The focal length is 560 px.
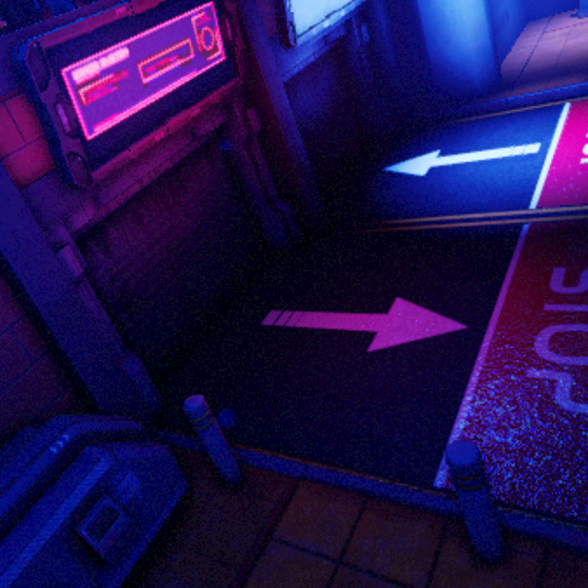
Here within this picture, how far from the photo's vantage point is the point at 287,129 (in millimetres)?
9386

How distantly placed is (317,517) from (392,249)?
4936mm

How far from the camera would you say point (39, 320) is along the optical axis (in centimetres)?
564

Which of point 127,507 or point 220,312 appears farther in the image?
point 220,312

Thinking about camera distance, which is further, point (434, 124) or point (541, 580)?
point (434, 124)

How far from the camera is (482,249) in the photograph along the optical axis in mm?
8257

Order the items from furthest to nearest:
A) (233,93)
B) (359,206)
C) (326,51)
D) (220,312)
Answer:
(326,51), (359,206), (220,312), (233,93)

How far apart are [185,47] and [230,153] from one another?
2571mm

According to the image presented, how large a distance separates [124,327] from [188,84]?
11.3 ft

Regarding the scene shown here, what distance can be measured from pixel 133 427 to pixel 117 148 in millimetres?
3157

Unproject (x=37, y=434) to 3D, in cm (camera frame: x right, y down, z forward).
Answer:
(-237, 128, 494)

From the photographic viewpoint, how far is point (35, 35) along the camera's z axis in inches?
212

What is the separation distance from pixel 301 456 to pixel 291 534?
1061 millimetres

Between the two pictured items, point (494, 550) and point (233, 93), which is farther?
point (233, 93)

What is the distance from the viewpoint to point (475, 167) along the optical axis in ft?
34.7

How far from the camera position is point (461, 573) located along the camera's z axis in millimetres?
4409

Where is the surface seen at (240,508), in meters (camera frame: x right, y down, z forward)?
(-0.54, 2.05, 5.46)

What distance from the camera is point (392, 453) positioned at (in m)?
5.75

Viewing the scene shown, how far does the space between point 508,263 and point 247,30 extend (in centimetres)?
514

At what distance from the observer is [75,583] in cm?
439

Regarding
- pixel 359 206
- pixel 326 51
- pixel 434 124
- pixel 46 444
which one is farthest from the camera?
pixel 434 124

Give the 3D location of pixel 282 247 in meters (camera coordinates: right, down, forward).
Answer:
(-0.25, -0.87, 10.23)

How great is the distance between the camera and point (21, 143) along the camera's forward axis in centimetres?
558
